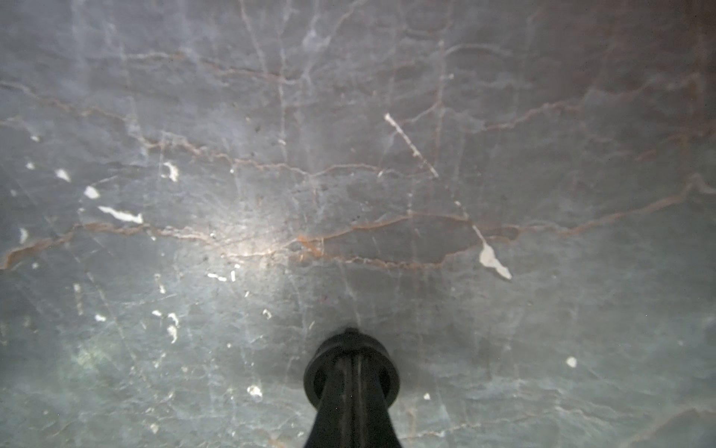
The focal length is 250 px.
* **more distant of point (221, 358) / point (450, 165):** Point (221, 358)
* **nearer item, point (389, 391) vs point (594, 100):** Point (594, 100)
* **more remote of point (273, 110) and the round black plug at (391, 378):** The round black plug at (391, 378)
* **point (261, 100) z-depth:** 7.2 cm
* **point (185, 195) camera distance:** 8.0 cm
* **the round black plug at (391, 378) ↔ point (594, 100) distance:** 10.5 cm
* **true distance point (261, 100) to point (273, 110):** 0.4 cm
